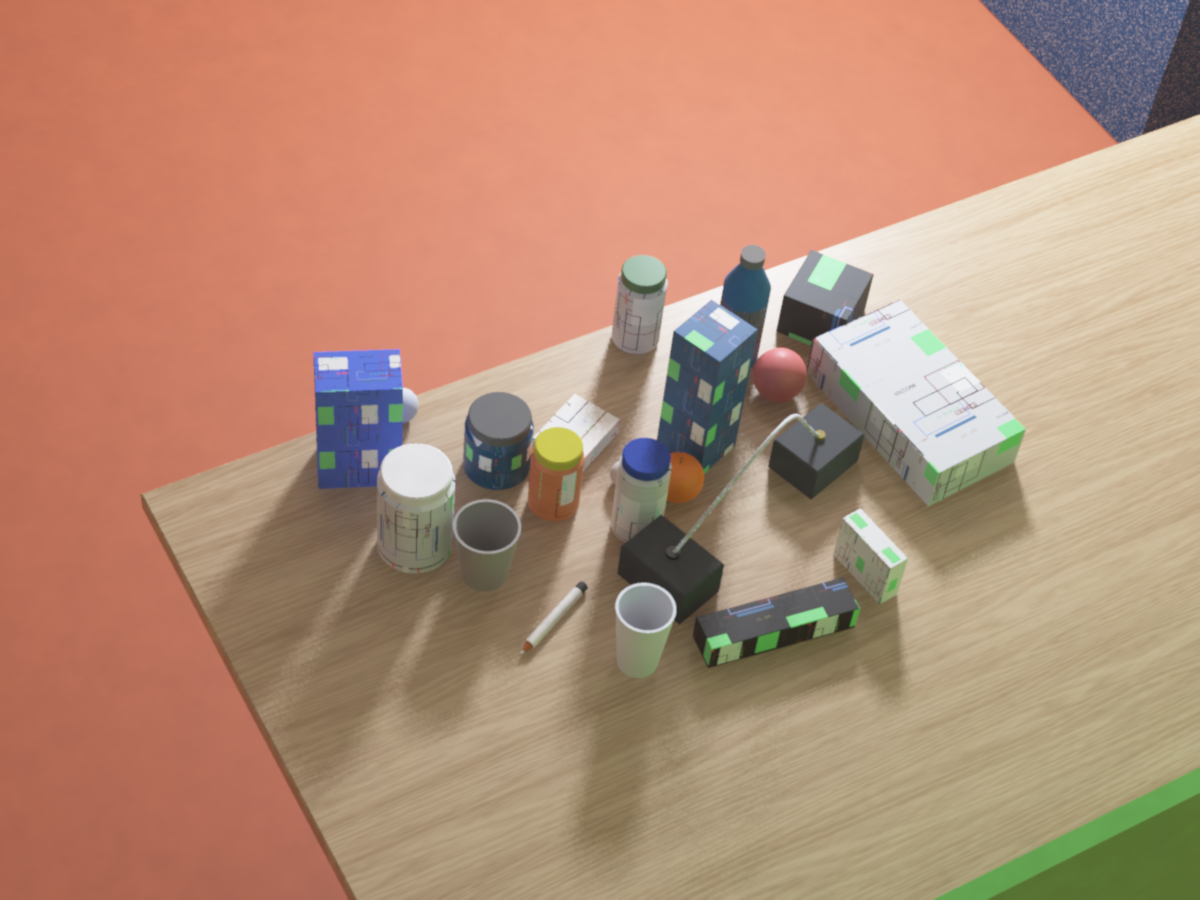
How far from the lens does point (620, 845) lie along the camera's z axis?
91.76 inches

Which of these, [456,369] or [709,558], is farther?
[456,369]

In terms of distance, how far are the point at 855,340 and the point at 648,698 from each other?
563 mm

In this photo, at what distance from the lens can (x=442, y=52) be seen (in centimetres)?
408.9

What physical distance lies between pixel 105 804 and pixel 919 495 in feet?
3.97

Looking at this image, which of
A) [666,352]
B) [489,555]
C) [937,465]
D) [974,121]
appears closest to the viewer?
[489,555]

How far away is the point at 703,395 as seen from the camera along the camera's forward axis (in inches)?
100.47

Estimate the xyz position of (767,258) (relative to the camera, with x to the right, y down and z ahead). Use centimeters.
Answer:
(28.9, -33.0, 381.4)

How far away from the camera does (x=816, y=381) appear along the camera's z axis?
276.4 centimetres

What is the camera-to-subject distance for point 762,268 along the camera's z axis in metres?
2.66

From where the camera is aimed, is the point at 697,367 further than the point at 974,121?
No

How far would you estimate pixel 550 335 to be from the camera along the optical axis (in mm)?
3661

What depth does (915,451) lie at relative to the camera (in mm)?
2630

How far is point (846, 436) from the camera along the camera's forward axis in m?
2.65

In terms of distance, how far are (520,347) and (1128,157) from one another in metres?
1.06

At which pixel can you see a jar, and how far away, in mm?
(556, 474), 2524 mm

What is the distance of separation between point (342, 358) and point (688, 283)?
1348 millimetres

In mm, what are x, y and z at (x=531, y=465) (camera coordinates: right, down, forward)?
(-79, 18, 2546)
